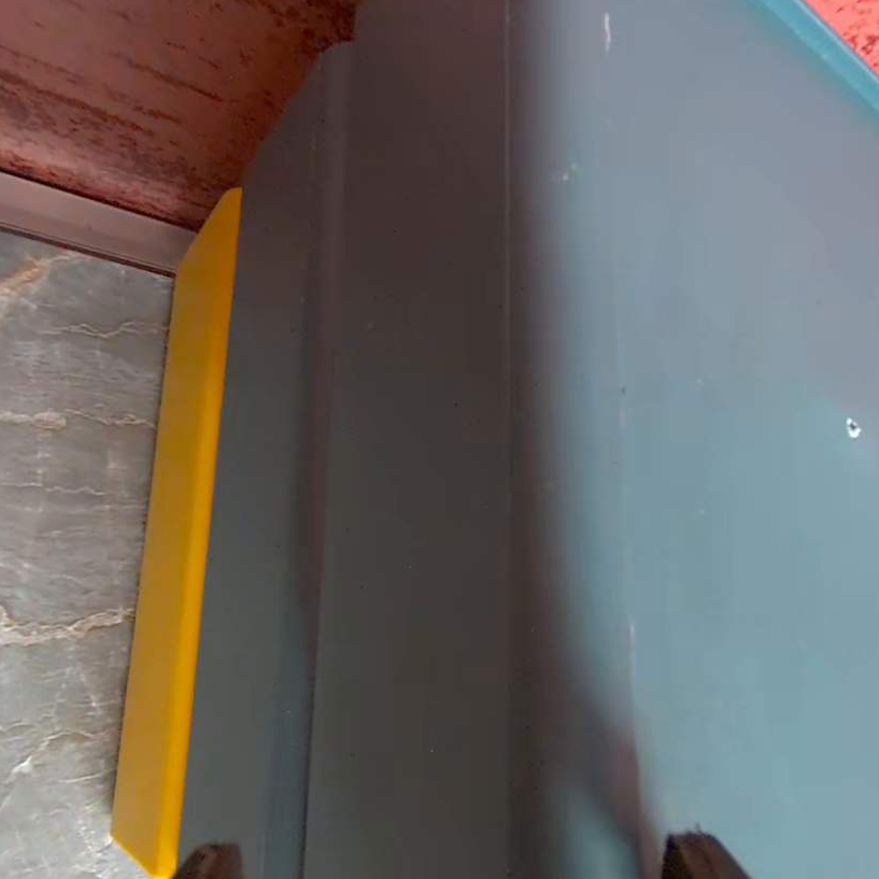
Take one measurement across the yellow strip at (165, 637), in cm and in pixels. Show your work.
Physical size ≈ 19.9 cm
Opposite edges: (142, 865), (210, 215)
Size in pixels = sqrt((210 - 142)^2 + (865 - 215)^2) = 654 px
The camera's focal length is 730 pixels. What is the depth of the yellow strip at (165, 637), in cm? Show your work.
Depth = focal length * physical size / size in pixels = 730 * 19.9 / 654 = 22.2 cm
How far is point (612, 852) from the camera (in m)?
0.09
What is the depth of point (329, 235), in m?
0.17
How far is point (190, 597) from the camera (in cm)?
21.2
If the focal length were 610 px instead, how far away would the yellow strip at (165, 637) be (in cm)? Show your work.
Depth = focal length * physical size / size in pixels = 610 * 19.9 / 654 = 18.6 cm
